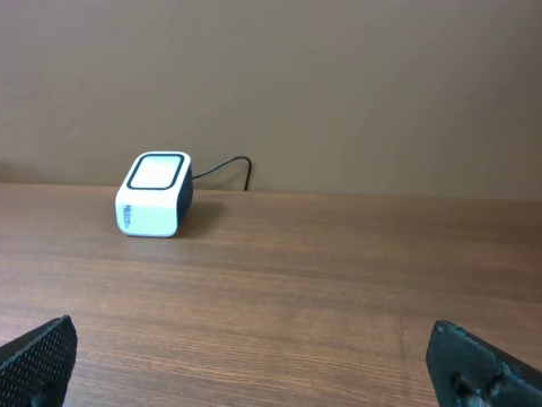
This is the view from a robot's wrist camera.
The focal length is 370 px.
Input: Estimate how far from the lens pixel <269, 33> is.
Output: About 21 in from the camera.
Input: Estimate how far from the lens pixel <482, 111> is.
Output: About 21 in from the camera.
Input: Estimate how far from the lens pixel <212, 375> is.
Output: About 12 in from the camera.
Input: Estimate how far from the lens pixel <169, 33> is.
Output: About 22 in from the camera.
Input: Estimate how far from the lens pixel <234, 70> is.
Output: About 22 in from the camera.
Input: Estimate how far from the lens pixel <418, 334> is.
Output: About 13 in from the camera.
